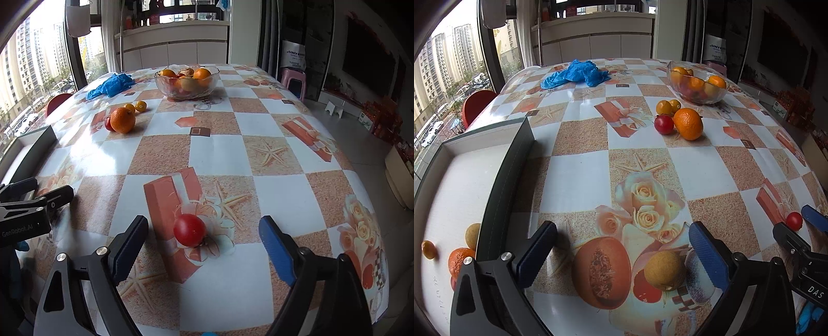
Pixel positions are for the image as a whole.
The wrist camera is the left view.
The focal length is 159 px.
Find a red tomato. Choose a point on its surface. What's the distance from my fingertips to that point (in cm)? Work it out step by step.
Where the fingertips would meet: at (204, 220), depth ≈ 12.9 cm
Red tomato: at (190, 229), depth ≈ 9.5 cm
Ahead = object depth - fingertip depth = 9.5 - 12.9 = -3.4 cm
Right of the fingertips ≈ -0.9 cm
Down from the fingertips ≈ -0.3 cm
Straight-line distance = √(ahead² + right² + down²) = √((-3.4)² + (-0.9)² + (-0.3)²) = 3.5 cm
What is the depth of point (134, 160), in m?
0.162
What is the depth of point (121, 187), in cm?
13.9
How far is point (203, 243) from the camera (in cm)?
10.8
